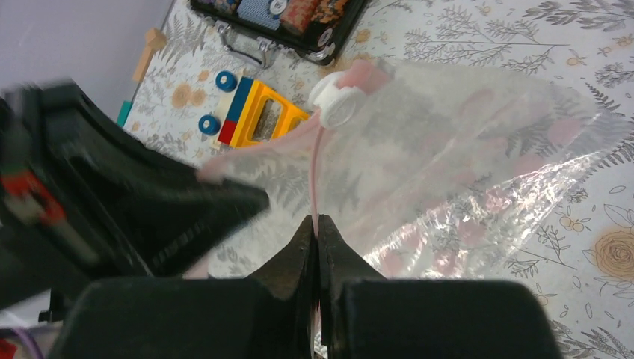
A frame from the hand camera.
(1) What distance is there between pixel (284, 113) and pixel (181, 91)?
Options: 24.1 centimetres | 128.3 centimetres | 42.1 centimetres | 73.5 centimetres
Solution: 24.1 centimetres
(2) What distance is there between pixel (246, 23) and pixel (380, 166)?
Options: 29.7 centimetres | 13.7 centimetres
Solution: 29.7 centimetres
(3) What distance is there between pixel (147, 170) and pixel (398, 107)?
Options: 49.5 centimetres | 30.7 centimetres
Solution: 30.7 centimetres
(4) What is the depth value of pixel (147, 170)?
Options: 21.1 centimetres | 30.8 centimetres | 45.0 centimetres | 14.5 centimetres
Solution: 14.5 centimetres
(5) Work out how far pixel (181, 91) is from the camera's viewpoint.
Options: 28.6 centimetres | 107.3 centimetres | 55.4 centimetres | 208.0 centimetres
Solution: 55.4 centimetres
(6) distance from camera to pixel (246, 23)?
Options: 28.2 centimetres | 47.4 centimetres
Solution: 47.4 centimetres
